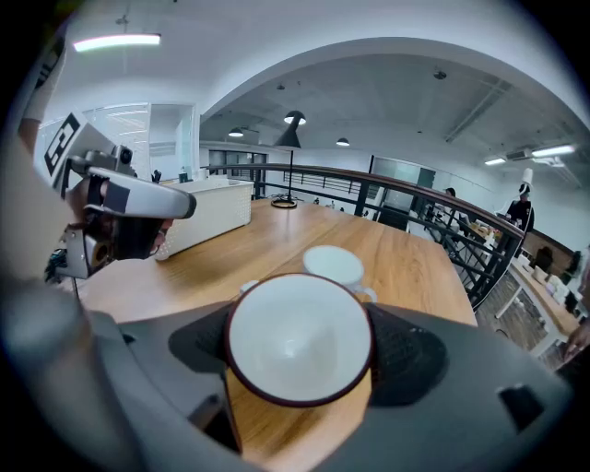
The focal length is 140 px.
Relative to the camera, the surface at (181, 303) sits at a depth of 17 cm.
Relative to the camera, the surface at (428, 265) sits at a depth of 34 cm.
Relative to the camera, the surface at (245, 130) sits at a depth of 438 cm.
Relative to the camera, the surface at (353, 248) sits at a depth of 39 cm.
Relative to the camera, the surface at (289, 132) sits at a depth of 59 cm.
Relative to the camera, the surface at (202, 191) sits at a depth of 28 cm.
